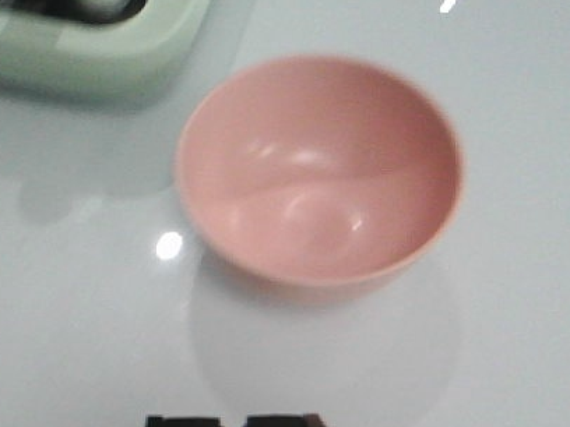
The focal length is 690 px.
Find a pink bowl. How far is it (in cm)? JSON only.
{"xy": [319, 166], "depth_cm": 36.9}
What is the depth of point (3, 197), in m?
0.39
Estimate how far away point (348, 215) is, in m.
0.37
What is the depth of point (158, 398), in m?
0.33
